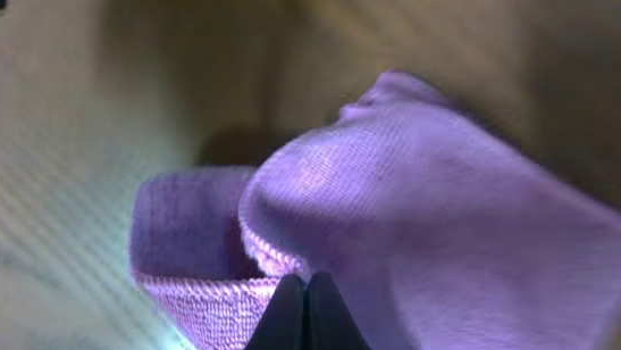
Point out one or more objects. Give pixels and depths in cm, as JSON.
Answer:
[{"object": "purple cloth", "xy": [451, 249], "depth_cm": 14.6}, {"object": "wooden table", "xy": [43, 134], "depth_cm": 18.9}]

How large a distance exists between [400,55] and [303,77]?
47mm

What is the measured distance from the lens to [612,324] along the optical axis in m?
0.154

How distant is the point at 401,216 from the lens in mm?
145

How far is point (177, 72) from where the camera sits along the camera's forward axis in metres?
0.182

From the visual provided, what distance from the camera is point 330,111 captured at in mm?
175

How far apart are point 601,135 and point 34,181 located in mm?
277

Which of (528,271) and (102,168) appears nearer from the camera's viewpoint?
(528,271)

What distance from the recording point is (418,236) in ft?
0.475

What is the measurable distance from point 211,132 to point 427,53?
110 millimetres

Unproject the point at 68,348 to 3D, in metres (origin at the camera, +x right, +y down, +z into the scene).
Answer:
(-0.125, 0.090, 0.187)

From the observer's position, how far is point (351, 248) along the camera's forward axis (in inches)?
5.47

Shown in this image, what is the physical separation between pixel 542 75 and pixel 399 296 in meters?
0.118

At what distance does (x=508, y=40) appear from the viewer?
0.169 meters

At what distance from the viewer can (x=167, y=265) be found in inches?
5.16

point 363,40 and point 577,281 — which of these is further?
point 363,40

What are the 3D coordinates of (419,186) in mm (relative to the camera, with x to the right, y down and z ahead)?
(43, 5, 147)

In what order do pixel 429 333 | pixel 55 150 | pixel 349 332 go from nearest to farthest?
pixel 349 332 → pixel 429 333 → pixel 55 150
